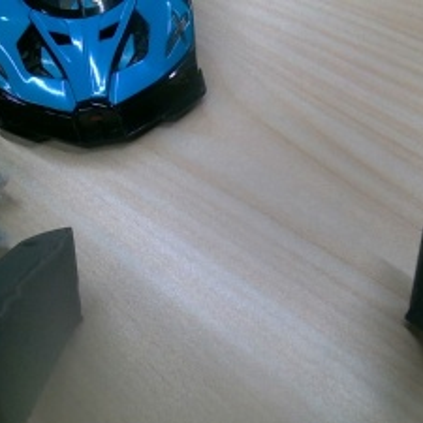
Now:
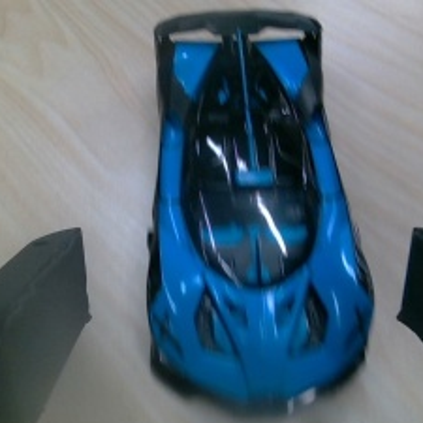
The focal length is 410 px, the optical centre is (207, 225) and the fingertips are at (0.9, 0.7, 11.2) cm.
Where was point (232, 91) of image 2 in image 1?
out of view
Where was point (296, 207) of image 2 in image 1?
out of view
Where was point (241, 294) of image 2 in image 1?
[65, 22]
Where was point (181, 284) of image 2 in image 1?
[1, 17]
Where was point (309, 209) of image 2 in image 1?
out of view
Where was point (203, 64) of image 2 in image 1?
out of view
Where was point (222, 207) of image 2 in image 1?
out of view
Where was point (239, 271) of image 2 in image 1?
[63, 5]
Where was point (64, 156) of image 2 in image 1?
out of view
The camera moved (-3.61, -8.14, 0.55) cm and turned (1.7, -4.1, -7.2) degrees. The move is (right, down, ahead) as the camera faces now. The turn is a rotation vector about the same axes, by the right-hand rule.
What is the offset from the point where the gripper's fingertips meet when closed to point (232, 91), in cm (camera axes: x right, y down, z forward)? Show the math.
In image 1: out of view, so can't triangulate
Estimated depth ~ 15.3 cm
Right of the camera = (x - centre x) * depth / focal length = (232 - 207) * 15.3 / 410 = 0.9 cm
Down from the camera = (y - centre y) * depth / focal length = (91 - 225) * 15.3 / 410 = -5.0 cm
From the fingertips = (right, down, depth) - fingertips = (0.9, -5.0, 15.3) - (0.9, 0.7, 11.2) = (0.0, -5.7, 4.1) cm
Is that point where the fingertips would close? no
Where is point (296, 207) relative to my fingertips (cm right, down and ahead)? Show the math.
In image 1: out of view, so can't triangulate
Estimated depth ~ 13.3 cm
Right of the camera = (x - centre x) * depth / focal length = (296 - 207) * 13.3 / 410 = 2.9 cm
Down from the camera = (y - centre y) * depth / focal length = (207 - 225) * 13.3 / 410 = -0.6 cm
From the fingertips = (right, down, depth) - fingertips = (2.9, -0.6, 13.3) - (0.9, 0.7, 11.2) = (2.0, -1.3, 2.1) cm
Is that point where the fingertips would close? no
